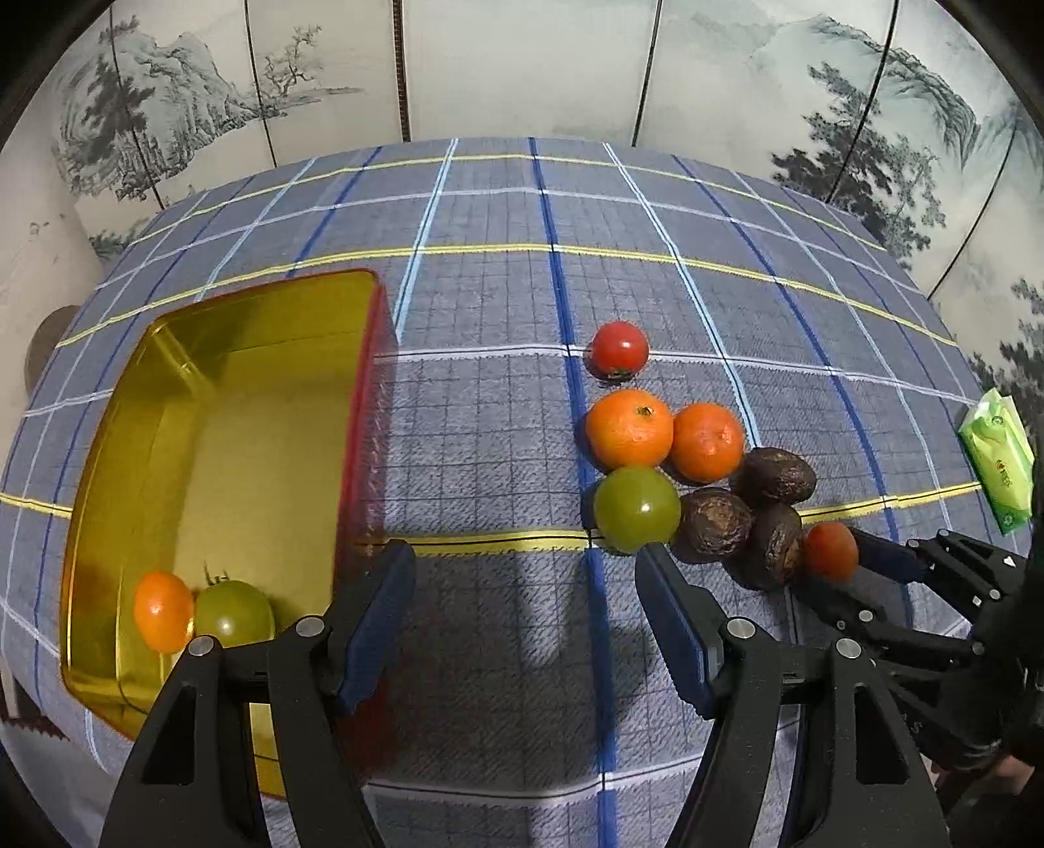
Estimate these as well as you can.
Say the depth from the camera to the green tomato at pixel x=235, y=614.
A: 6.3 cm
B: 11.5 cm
B
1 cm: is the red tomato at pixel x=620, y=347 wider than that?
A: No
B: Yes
B
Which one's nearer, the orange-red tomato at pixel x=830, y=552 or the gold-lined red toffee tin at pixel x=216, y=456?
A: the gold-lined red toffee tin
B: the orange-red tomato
B
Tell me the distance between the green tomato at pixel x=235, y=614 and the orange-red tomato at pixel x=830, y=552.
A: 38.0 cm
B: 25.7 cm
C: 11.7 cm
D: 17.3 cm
B
